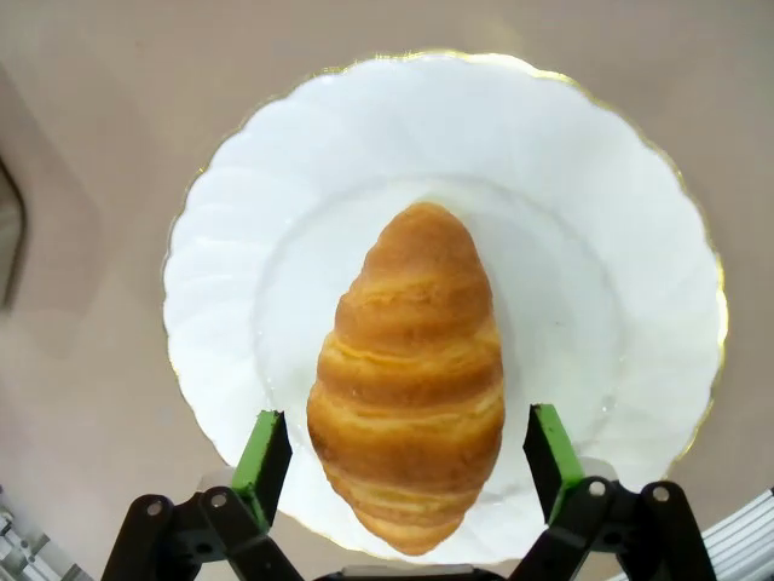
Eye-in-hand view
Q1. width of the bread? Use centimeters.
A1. 6.1 centimeters

